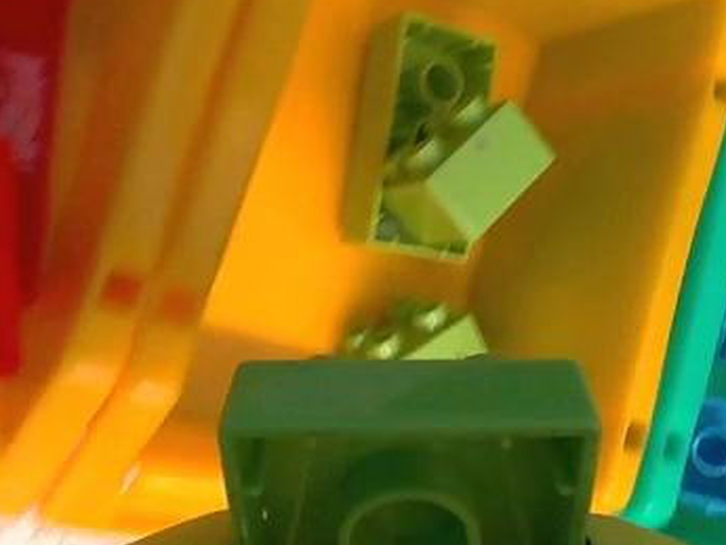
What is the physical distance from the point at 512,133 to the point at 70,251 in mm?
104

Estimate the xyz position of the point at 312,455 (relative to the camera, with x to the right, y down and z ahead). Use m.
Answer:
(-0.004, 0.016, 0.071)

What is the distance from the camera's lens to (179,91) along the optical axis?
14.2cm

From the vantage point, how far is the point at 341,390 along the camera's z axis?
2.79 inches

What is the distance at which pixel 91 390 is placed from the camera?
5.53 inches

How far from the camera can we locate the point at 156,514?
0.184 meters

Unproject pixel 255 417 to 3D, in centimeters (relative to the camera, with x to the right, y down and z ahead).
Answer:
(-0.9, 1.2, 6.8)

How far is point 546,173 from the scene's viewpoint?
0.780 ft

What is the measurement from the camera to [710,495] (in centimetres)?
24.1

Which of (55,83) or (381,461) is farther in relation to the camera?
(55,83)

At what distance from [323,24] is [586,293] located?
0.104 meters

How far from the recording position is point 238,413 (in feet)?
0.226

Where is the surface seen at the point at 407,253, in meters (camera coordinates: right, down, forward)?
(0.013, -0.006, 0.245)

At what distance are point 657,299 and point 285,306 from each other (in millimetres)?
100

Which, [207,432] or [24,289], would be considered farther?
[207,432]

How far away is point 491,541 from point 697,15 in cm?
17.2

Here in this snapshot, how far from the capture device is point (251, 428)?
0.221ft

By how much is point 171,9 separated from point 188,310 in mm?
53

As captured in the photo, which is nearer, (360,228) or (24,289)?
(24,289)

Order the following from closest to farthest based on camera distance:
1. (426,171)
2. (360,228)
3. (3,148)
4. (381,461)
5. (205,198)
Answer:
(381,461), (205,198), (3,148), (426,171), (360,228)

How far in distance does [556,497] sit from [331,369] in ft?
0.076

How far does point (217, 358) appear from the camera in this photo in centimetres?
22.4

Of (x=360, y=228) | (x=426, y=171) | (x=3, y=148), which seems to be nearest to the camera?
(x=3, y=148)
